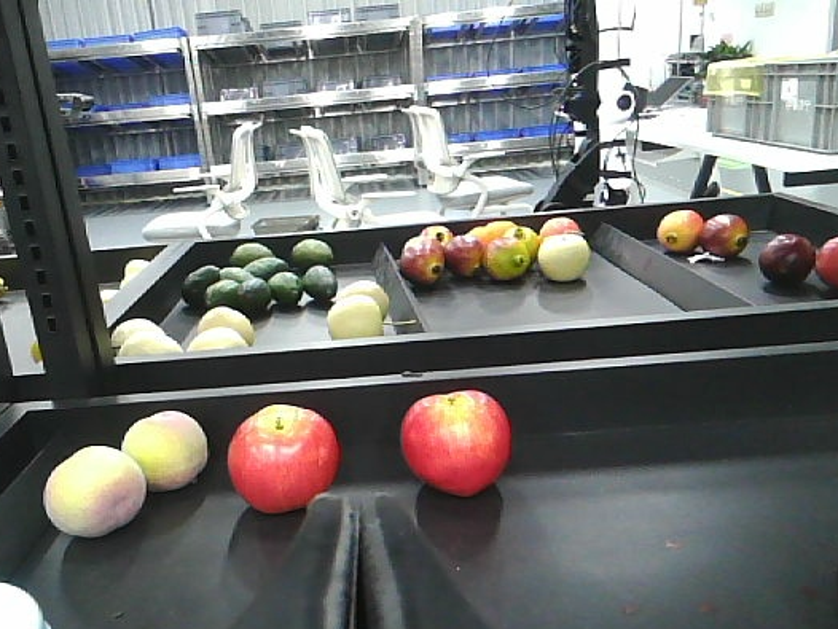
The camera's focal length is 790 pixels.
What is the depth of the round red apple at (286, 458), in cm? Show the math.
Physical size ≈ 9.8 cm
Edges: (228, 458), (340, 458)
Size in pixels = 340 − 228 = 112 px
Depth = focal length × physical size / size in pixels = 790 × 9.8 / 112 = 69.1 cm
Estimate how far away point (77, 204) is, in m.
0.841
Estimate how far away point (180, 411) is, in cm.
80.1
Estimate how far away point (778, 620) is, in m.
0.521
